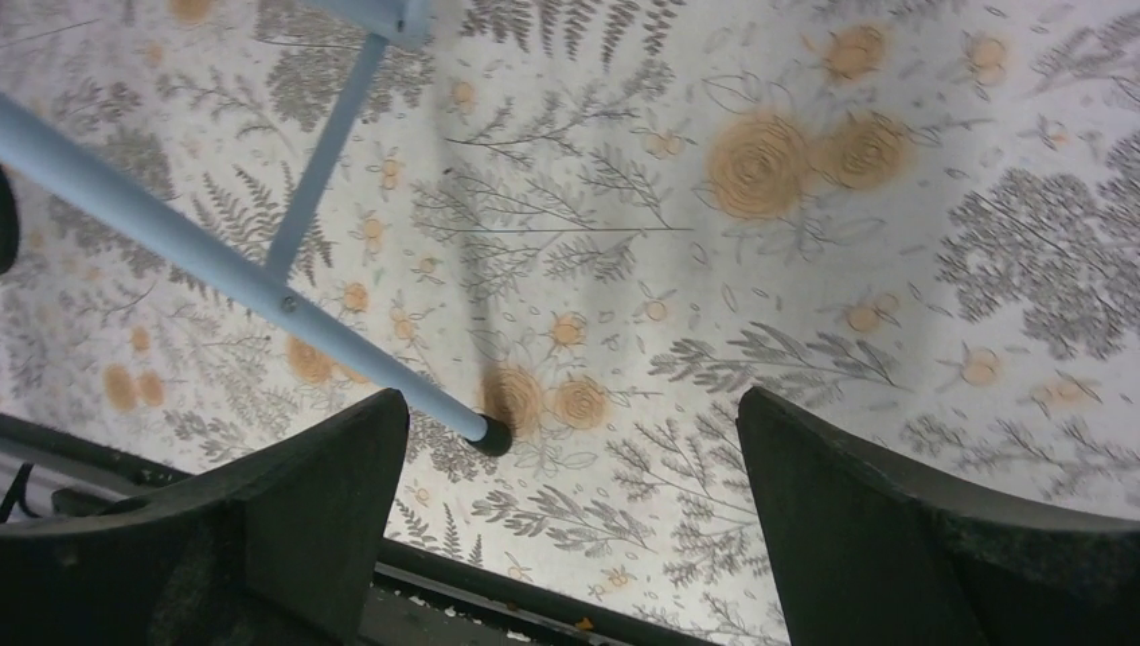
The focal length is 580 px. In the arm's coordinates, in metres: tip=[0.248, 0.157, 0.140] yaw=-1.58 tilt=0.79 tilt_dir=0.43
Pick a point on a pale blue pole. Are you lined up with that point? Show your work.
Pale blue pole: at (53, 162)
Going straight down, the gripper lands at: (690, 322)
Error right in the image ~ -0.112 m
Error up in the image ~ 0.060 m
Image right, in the arm's axes = (cos(yaw), sin(yaw)) = (cos(-1.58), sin(-1.58)) = (-0.009, -1.000)
Image up, in the arm's axes = (-sin(yaw), cos(yaw)) = (1.000, -0.009)
Move = error right * image right + error up * image up = -0.112 * (-0.009, -1.000) + 0.060 * (1.000, -0.009) = (0.061, 0.111) m
Target = tip + move = (0.248, 0.157) + (0.061, 0.111) = (0.309, 0.268) m
Distance to move = sqrt(0.061**2 + 0.111**2) = 0.127 m
Lined up (within 0.02 m)? 0.127 >= 0.02, so no
